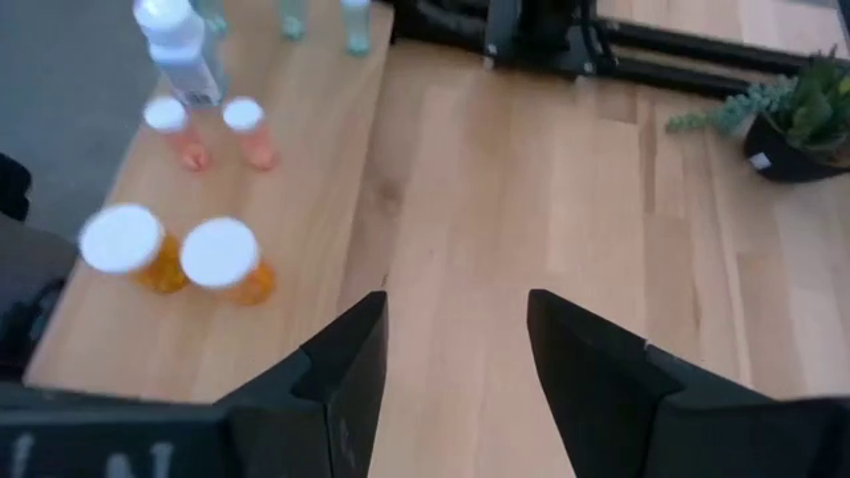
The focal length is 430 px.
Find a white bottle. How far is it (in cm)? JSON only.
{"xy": [181, 44], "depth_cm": 31.8}
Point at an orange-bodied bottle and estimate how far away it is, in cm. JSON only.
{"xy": [166, 114], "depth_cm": 30.4}
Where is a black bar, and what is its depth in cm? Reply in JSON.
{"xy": [704, 48], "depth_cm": 49.7}
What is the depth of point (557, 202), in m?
0.427
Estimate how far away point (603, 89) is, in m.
0.488
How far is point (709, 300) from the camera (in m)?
0.399
